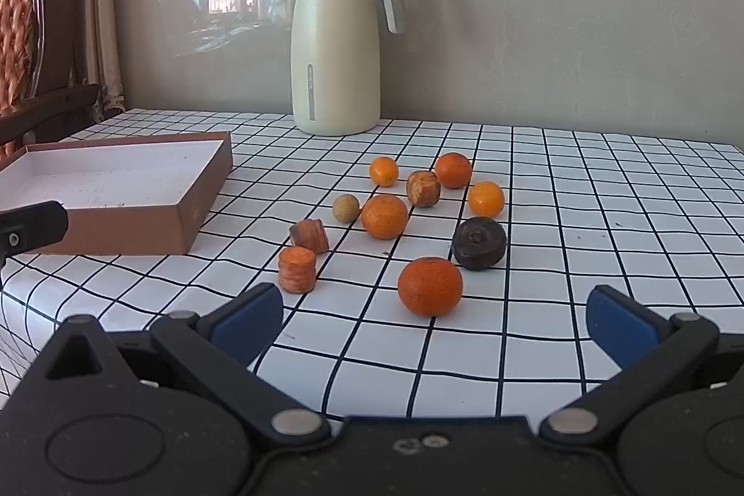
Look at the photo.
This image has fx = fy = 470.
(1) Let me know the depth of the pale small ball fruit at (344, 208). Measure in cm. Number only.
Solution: 42.2
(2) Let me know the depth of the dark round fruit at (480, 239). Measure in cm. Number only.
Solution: 36.1
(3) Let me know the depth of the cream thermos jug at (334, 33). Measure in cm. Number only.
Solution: 61.9
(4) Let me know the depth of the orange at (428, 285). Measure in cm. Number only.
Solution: 29.6
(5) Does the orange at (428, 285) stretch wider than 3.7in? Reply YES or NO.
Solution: NO.
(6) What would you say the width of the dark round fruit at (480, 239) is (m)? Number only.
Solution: 0.043
